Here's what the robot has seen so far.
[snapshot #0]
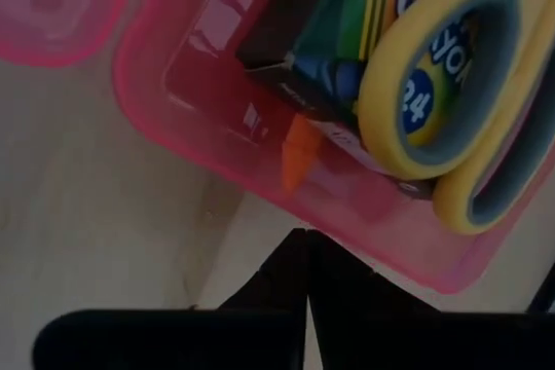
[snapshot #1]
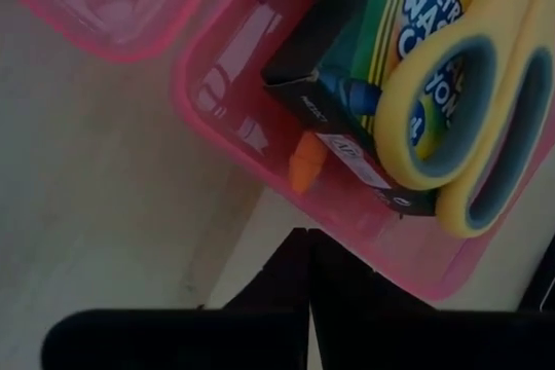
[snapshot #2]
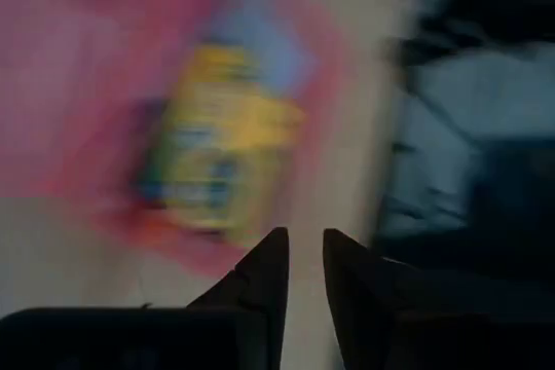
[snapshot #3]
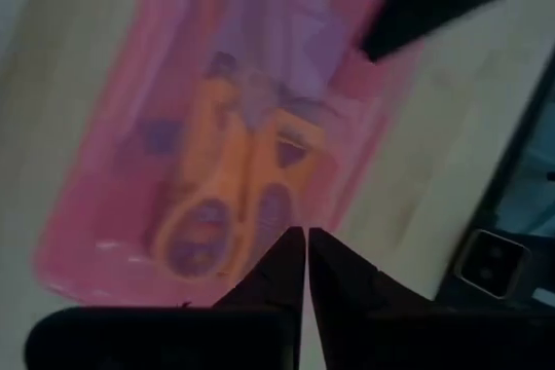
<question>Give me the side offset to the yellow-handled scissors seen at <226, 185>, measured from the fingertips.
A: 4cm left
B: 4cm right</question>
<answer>A</answer>
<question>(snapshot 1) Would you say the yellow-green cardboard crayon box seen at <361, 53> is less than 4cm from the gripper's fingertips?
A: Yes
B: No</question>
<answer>B</answer>
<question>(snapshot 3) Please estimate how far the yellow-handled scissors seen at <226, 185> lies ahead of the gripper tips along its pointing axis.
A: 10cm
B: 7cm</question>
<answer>A</answer>
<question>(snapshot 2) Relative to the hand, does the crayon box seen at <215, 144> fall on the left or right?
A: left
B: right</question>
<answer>A</answer>
